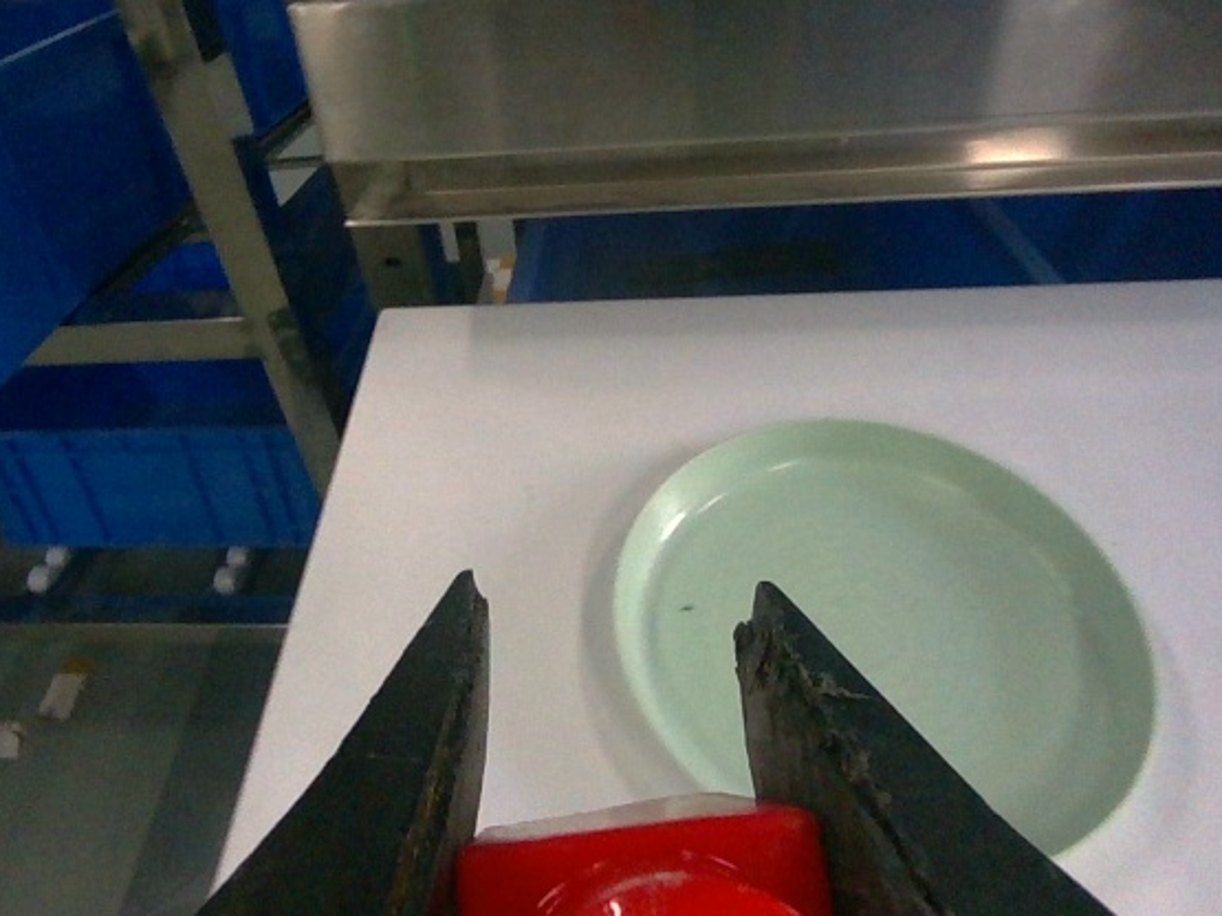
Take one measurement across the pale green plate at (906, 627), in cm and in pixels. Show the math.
Physical size ≈ 18.8 cm
Edge pixels: (616, 568), (1151, 677)
Size in the image = √((1151 − 616)² + (677 − 568)²) = 546 px
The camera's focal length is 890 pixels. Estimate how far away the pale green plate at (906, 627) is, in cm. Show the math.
Distance = focal length × physical size ÷ size in the image = 890 × 18.8 ÷ 546 = 30.6 cm
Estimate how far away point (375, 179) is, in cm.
44.2
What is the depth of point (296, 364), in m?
0.678
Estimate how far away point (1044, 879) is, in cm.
6.1
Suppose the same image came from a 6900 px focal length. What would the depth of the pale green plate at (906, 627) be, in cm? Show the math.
Distance = focal length × physical size ÷ size in the image = 6900 × 18.8 ÷ 546 = 237.6 cm
